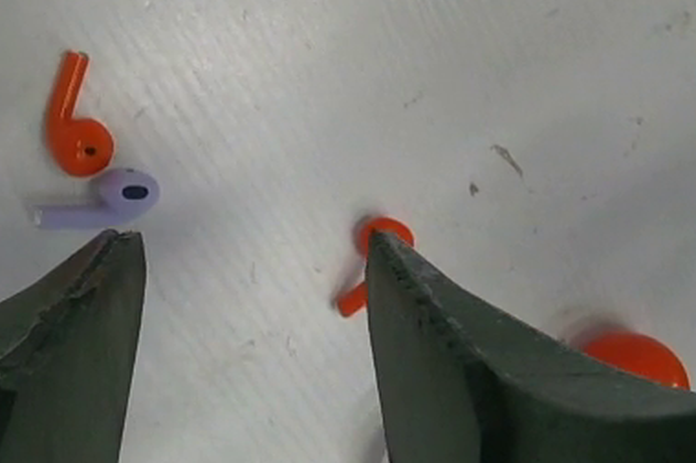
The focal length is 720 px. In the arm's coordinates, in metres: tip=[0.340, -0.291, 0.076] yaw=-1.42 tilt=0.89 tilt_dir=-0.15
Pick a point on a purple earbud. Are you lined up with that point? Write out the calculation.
Purple earbud: pixel (130, 193)
Going straight down, the gripper lands at: (186, 216)
Gap right in the image ≈ -0.017 m
Gap up in the image ≈ 0.008 m
Image right, in the arm's axes = (cos(yaw), sin(yaw)) = (cos(-1.42), sin(-1.42)) = (0.150, -0.989)
Image up, in the arm's axes = (-sin(yaw), cos(yaw)) = (0.989, 0.150)
Move = gap right × image right + gap up × image up = -0.017 × (0.150, -0.989) + 0.008 × (0.989, 0.150) = (0.005, 0.018) m
Goal = tip + move = (0.340, -0.291) + (0.005, 0.018) = (0.345, -0.273) m
Distance to move = √(0.005² + 0.018²) = 0.019 m
Lined up (within 0.02 m)? 0.019 < 0.02, so yes
